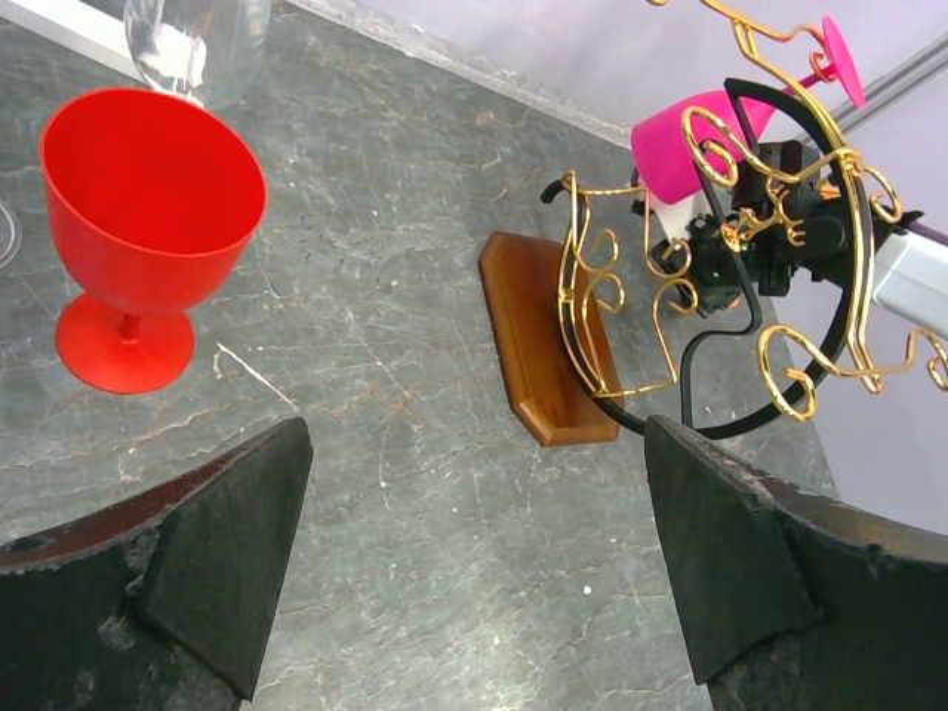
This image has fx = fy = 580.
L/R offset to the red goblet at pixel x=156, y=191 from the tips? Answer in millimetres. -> Left: 162 millimetres
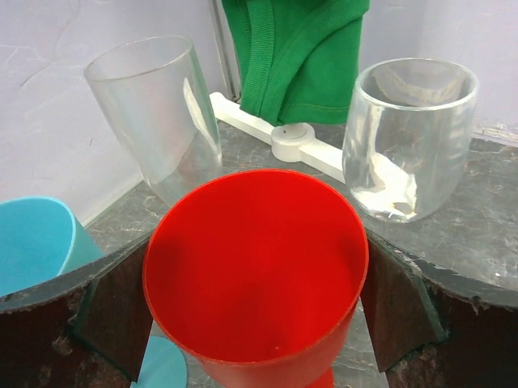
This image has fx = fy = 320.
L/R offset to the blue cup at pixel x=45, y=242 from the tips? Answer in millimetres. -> Left: 118 millimetres
